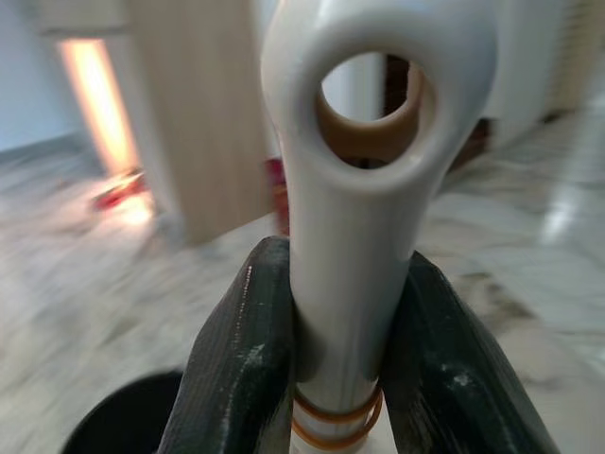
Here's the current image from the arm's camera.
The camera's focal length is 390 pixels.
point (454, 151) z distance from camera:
3 inches
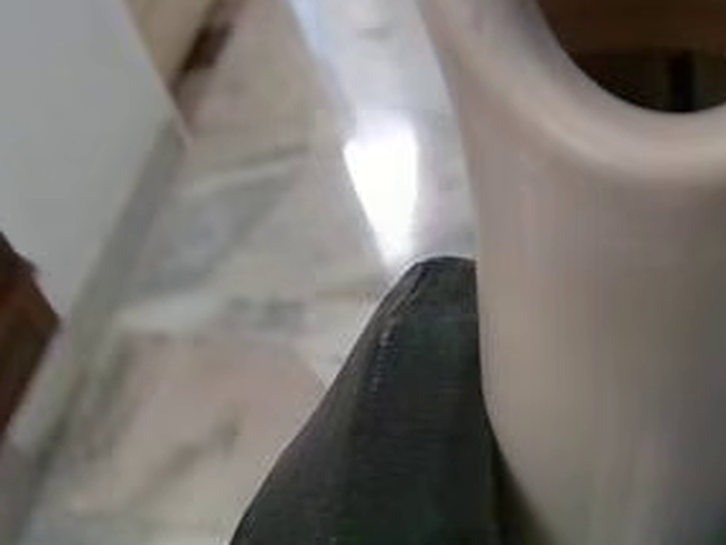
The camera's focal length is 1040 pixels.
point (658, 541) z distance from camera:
3 inches
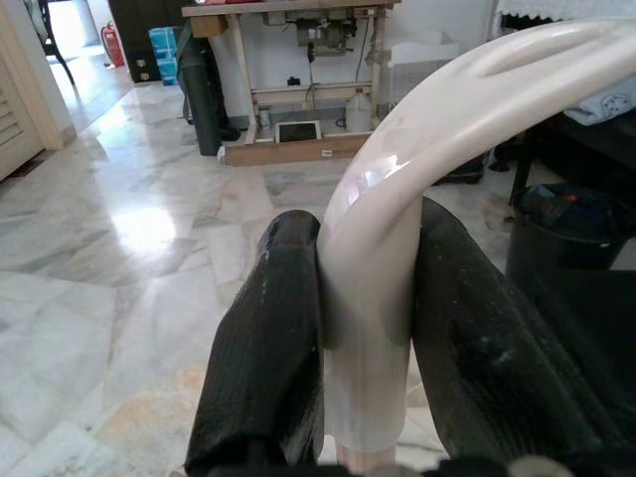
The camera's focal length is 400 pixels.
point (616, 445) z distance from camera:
3 inches
